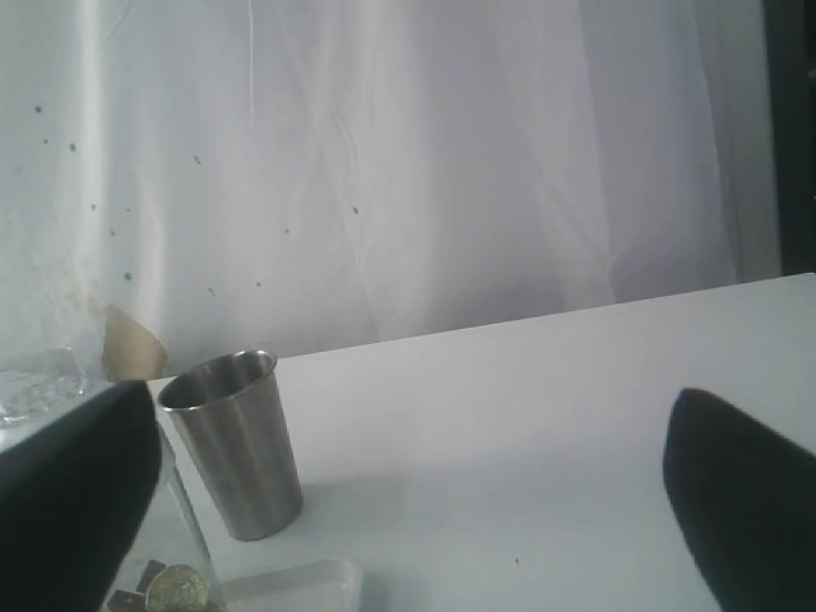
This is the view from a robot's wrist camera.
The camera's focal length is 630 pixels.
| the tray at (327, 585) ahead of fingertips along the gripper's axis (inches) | 9 |
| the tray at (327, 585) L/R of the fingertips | left |
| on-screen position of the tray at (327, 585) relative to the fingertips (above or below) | below |
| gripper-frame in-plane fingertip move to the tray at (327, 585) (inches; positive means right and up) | (-2, -10) |
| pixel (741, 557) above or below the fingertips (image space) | below |
